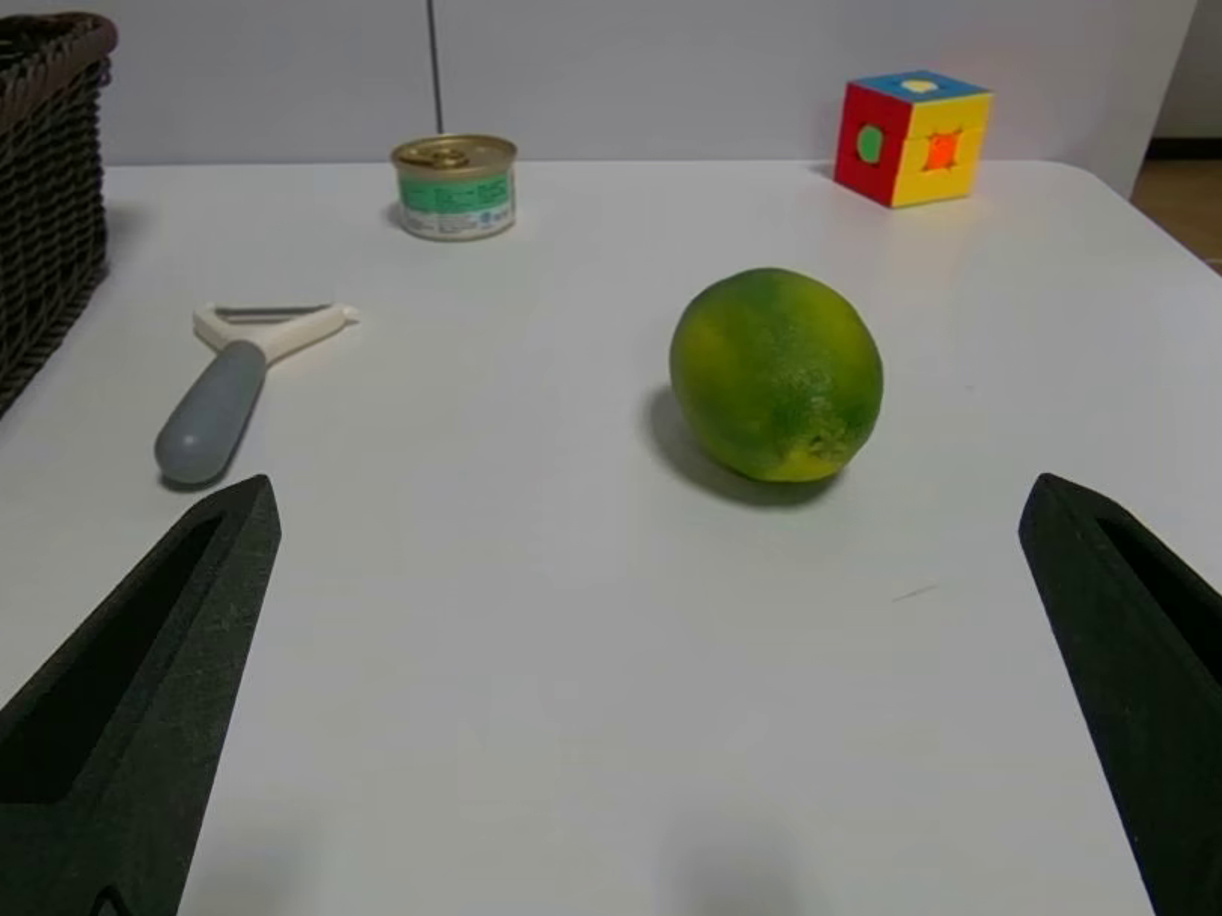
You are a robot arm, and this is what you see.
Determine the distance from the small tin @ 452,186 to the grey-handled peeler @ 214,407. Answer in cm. 20.7 cm.
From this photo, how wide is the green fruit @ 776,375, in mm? 67 mm.
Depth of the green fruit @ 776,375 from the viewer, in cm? 29.6 cm.
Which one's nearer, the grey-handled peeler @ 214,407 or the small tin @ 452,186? The grey-handled peeler.
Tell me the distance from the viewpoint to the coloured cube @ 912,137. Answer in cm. 52.4 cm.
